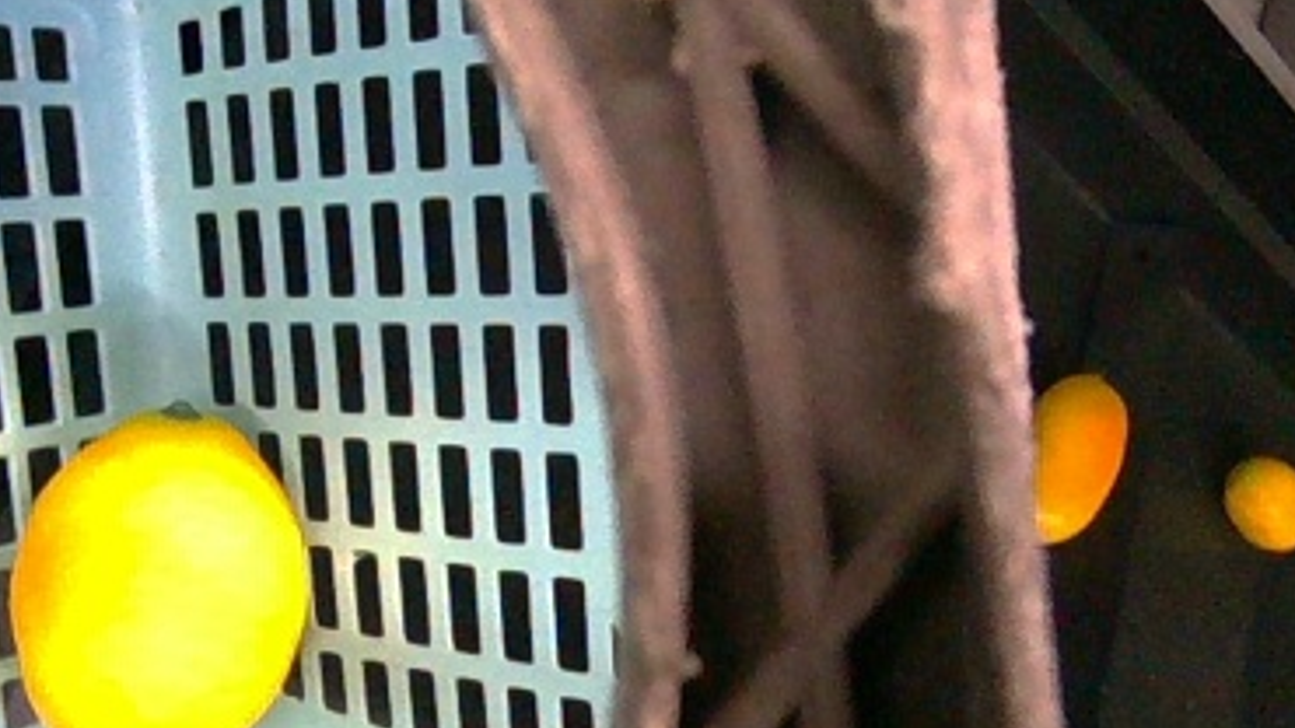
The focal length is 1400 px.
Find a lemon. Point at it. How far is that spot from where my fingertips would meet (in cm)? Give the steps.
Where the fingertips would meet: pixel (725, 701), depth ≈ 10.2 cm
Lemon: pixel (162, 589), depth ≈ 29.6 cm
Forward = object depth − fingertip depth = 29.6 − 10.2 = 19.4 cm
Right of the fingertips ≈ -10.0 cm
Down from the fingertips ≈ 1.2 cm
Straight-line distance = √(forward² + right² + down²) = √(19.4² + (-10.0)² + 1.2²) = 21.9 cm
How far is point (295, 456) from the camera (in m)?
0.319
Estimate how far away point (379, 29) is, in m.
0.285
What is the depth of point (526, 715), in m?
0.293
